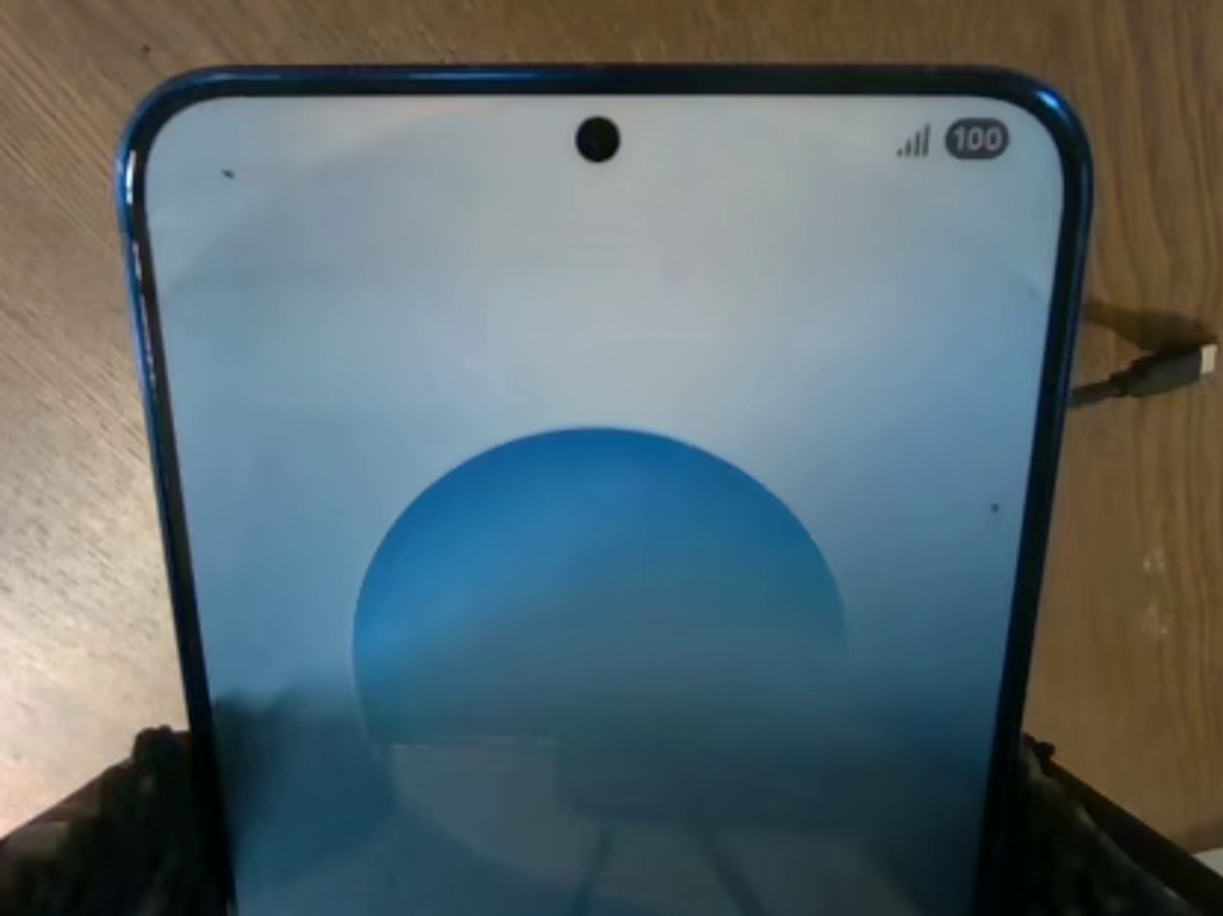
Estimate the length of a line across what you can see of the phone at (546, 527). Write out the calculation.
Real size ≈ 7.4 cm
Edge pixels: (163, 527), (1044, 527)
Apparent size = 1044 − 163 = 881 px
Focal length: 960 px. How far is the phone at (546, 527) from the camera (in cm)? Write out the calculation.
Depth = focal length × real size ÷ apparent size = 960 × 7.4 ÷ 881 = 8.1 cm
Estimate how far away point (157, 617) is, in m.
0.30
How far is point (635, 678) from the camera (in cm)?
8.3
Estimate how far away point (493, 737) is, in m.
0.09
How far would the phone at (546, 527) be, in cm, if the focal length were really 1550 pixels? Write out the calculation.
Depth = focal length × real size ÷ apparent size = 1550 × 7.4 ÷ 881 = 13.0 cm
